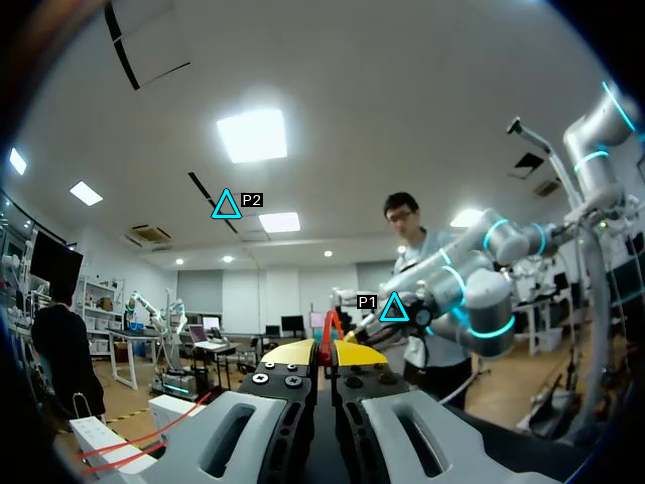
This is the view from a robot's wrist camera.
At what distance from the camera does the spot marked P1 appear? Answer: 1.2 feet
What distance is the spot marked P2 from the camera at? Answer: 8.8 feet
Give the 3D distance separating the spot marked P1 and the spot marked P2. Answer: 9.4 feet
